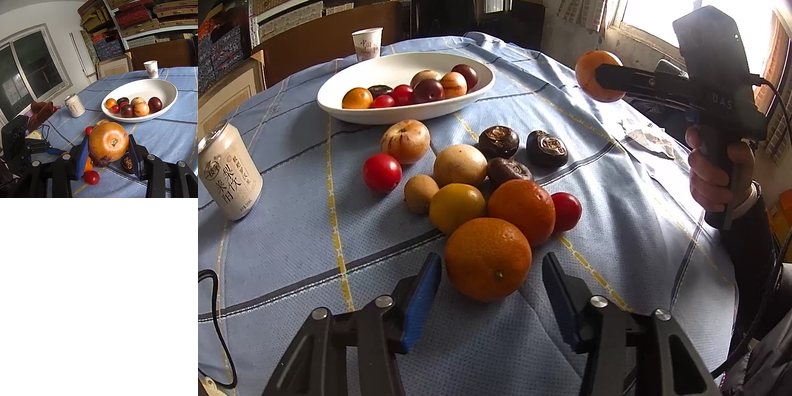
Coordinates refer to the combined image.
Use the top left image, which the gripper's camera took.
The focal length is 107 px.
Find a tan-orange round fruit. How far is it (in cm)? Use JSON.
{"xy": [109, 141], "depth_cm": 10.1}
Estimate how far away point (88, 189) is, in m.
0.161
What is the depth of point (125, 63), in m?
1.361
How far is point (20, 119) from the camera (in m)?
0.171
